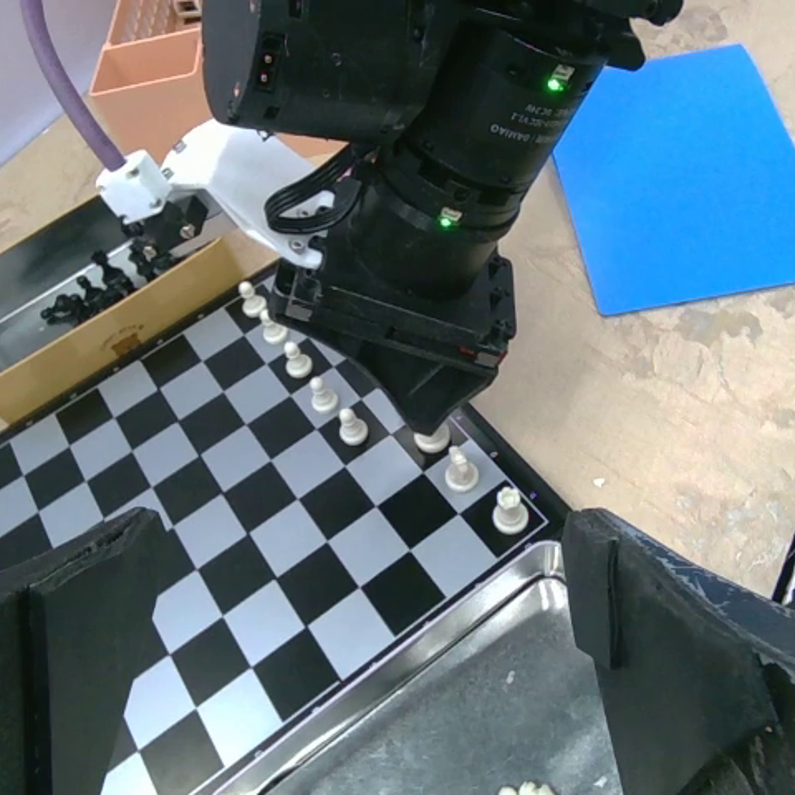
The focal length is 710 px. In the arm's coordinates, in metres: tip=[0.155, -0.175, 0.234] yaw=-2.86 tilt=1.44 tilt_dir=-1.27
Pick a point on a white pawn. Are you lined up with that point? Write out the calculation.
White pawn: at (353, 426)
Where the gripper would land if lowered straight down: (477, 726)
Offset right in the image ≈ -0.059 m
Offset up in the image ≈ 0.155 m
Image right, in the arm's axes = (cos(yaw), sin(yaw)) = (cos(-2.86), sin(-2.86)) = (-0.961, -0.278)
Image up, in the arm's axes = (-sin(yaw), cos(yaw)) = (0.278, -0.961)
Move = offset right · image right + offset up · image up = -0.059 · (-0.961, -0.278) + 0.155 · (0.278, -0.961) = (0.100, -0.133) m
Target = tip + move = (0.155, -0.175) + (0.100, -0.133) = (0.255, -0.308) m
Distance to move = √(0.100² + (-0.133)²) = 0.166 m
Lined up (within 0.02 m)? 0.166 ≥ 0.02, so no
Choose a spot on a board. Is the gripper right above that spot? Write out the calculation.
Board: at (328, 539)
Where the gripper would land if lowered straight down: (477, 726)
Offset right in the image ≈ -0.072 m
Offset up in the image ≈ 0.092 m
Image right, in the arm's axes = (cos(yaw), sin(yaw)) = (cos(-2.86), sin(-2.86)) = (-0.961, -0.278)
Image up, in the arm's axes = (-sin(yaw), cos(yaw)) = (0.278, -0.961)
Move = offset right · image right + offset up · image up = -0.072 · (-0.961, -0.278) + 0.092 · (0.278, -0.961) = (0.095, -0.068) m
Target = tip + move = (0.155, -0.175) + (0.095, -0.068) = (0.250, -0.243) m
Distance to move = √(0.095² + (-0.068)²) = 0.117 m
Lined up (within 0.02 m)? 0.117 ≥ 0.02, so no
